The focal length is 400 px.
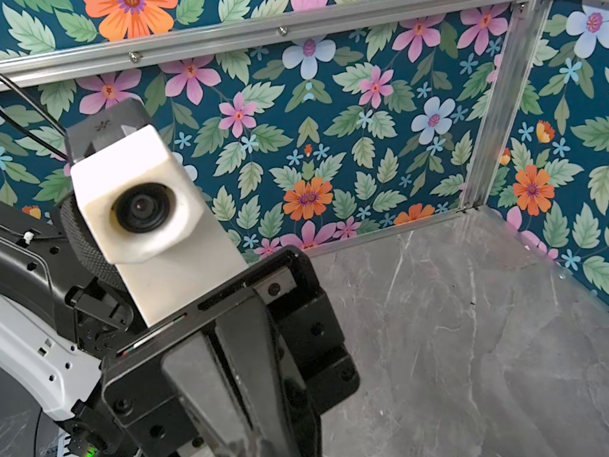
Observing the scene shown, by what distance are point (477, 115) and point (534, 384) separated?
47.3 centimetres

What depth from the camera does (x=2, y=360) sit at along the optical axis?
35.1 centimetres

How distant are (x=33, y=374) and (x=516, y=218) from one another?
2.834 feet

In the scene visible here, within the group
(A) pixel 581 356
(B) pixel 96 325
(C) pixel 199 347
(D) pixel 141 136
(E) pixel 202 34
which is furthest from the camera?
(A) pixel 581 356

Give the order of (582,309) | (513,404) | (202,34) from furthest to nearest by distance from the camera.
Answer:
1. (582,309)
2. (513,404)
3. (202,34)

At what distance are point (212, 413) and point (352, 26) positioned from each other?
605mm

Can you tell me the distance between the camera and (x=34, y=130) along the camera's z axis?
1.770ft

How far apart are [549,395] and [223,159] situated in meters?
0.575

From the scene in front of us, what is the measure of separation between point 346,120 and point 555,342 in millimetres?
456

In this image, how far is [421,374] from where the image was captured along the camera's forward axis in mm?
604

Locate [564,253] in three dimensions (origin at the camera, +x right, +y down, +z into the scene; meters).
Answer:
(0.451, 0.042, 0.788)

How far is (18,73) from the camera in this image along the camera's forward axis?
1.553 ft

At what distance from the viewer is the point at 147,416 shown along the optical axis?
0.497ft

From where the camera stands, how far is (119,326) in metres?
0.258

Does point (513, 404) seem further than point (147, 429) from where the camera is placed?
Yes

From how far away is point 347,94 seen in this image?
2.341 feet

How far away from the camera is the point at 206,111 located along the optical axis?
0.633m

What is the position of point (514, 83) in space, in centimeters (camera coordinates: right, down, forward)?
(37.1, -24.6, 79.5)

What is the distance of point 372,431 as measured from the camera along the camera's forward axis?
54.0 cm

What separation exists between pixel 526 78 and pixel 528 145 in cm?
11.1

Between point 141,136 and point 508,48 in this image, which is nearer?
point 141,136

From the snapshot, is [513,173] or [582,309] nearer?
[582,309]

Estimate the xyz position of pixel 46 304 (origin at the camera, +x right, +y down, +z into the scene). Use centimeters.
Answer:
(-18.4, 5.1, 26.3)
